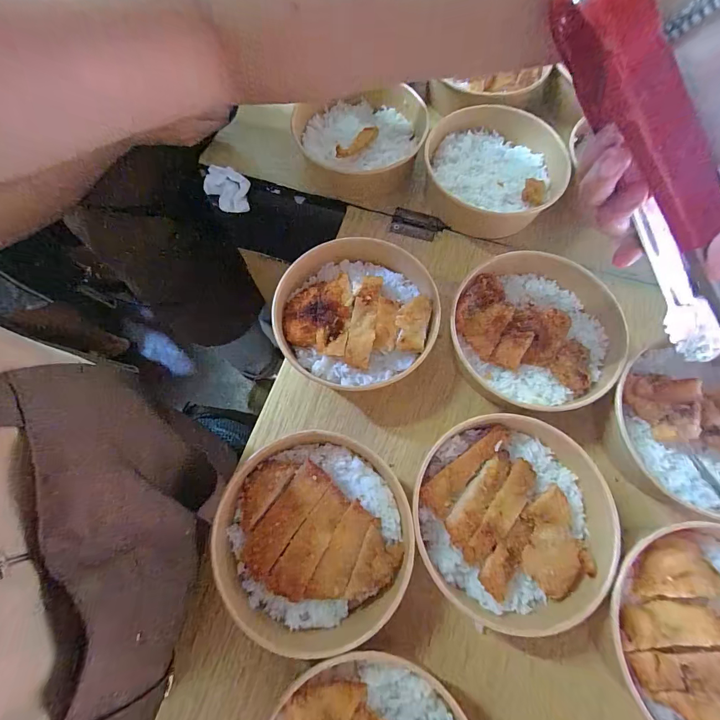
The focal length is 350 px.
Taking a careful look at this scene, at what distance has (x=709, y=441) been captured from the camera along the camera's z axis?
0.927 ft

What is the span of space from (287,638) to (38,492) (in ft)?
0.593

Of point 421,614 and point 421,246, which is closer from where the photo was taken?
point 421,614

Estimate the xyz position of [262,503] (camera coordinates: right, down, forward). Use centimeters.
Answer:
(-7.5, 11.1, 26.9)

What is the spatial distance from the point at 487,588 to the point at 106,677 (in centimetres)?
22.3

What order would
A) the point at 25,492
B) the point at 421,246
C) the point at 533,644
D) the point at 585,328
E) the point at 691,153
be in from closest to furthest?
1. the point at 691,153
2. the point at 25,492
3. the point at 533,644
4. the point at 585,328
5. the point at 421,246

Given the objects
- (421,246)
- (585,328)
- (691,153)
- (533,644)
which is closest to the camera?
(691,153)

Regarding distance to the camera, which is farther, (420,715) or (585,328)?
(585,328)

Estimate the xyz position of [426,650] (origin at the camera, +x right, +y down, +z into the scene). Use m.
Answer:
(0.050, 0.218, 0.262)

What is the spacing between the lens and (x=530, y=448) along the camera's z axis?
29.0 cm

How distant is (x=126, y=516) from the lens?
0.648 feet

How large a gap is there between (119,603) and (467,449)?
0.239 meters

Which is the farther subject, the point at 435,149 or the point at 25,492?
the point at 435,149

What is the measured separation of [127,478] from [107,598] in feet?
0.191

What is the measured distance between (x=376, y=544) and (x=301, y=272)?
0.239 meters

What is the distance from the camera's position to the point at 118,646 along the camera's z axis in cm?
17.1

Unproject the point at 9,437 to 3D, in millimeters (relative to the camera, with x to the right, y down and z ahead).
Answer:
(-166, 37, 165)

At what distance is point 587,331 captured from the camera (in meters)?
0.317

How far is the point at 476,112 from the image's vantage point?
379 millimetres

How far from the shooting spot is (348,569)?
255 millimetres

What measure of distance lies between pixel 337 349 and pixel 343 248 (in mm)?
98

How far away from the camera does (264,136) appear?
1.395 feet

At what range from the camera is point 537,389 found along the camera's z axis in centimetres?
30.4
